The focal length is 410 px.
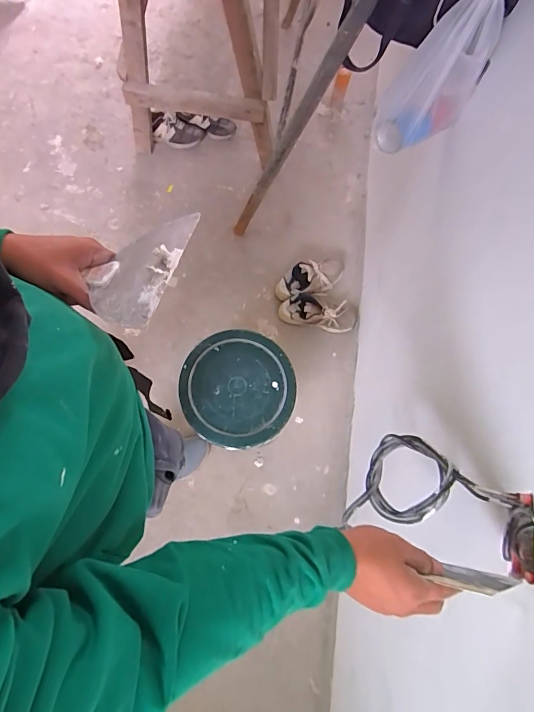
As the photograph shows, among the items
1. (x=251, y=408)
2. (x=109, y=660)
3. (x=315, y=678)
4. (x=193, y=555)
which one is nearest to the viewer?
(x=109, y=660)

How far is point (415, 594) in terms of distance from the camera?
463 mm

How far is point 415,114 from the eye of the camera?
0.796m

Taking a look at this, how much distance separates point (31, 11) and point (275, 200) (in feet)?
5.536

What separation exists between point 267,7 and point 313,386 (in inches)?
47.92

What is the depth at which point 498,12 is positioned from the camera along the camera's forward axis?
25.83 inches

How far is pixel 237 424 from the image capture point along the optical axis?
106.5 cm

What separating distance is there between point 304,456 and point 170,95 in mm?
1306

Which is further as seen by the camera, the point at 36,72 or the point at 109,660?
the point at 36,72

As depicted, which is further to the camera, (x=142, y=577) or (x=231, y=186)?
(x=231, y=186)

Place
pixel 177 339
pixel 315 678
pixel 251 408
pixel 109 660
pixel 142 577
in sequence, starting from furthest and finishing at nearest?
pixel 177 339, pixel 315 678, pixel 251 408, pixel 142 577, pixel 109 660

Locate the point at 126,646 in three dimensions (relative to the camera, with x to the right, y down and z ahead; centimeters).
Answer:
(-9.6, 19.0, 28.8)

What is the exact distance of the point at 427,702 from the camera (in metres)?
1.016

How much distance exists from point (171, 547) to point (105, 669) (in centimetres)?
15.5

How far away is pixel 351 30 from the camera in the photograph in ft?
2.599

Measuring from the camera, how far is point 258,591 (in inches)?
15.78

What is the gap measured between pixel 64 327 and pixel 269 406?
773 millimetres

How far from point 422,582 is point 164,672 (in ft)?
0.923

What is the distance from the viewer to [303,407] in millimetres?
1409

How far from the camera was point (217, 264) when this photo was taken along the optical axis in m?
1.557

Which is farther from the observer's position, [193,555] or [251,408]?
[251,408]

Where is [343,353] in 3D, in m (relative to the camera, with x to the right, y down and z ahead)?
(0.254, -0.026, 1.437)

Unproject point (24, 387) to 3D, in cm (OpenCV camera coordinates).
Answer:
(-16.6, 1.9, 26.6)
